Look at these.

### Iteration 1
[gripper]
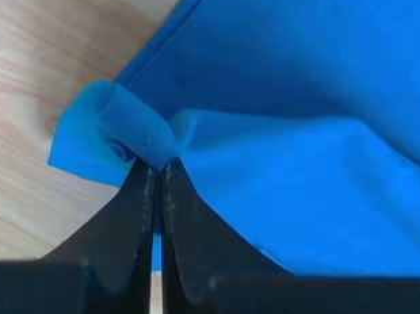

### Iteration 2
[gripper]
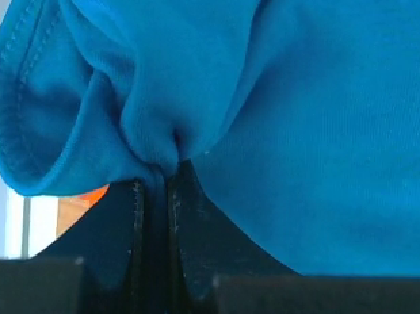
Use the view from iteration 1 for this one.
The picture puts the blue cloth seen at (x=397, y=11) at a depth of 273 mm.
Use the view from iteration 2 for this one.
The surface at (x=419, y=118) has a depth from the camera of 149 mm.
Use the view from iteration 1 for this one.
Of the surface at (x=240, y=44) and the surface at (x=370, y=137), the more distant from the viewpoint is the surface at (x=370, y=137).
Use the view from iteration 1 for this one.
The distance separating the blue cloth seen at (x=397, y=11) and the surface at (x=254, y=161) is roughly 107 mm.
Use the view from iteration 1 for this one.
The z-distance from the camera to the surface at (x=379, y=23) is 273 mm.
